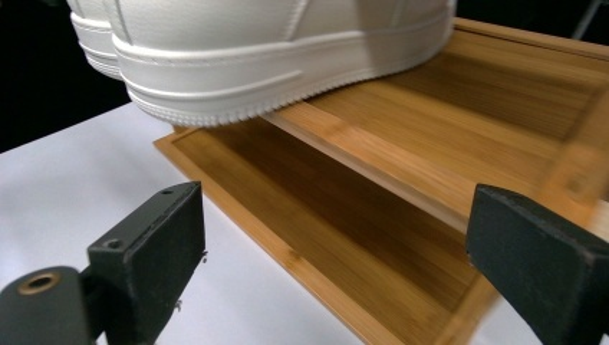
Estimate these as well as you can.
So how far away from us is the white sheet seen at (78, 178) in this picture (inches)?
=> Approx. 17.1 in
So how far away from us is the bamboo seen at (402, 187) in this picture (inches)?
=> Approx. 5.6 in
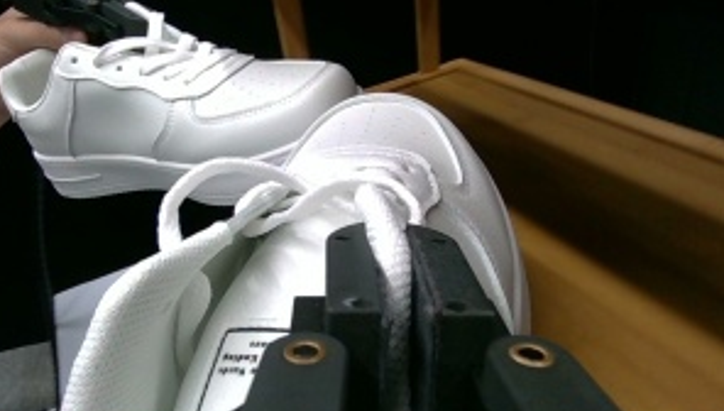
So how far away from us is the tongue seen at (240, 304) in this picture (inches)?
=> Approx. 5.7 in
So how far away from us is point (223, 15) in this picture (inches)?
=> Approx. 43.2 in
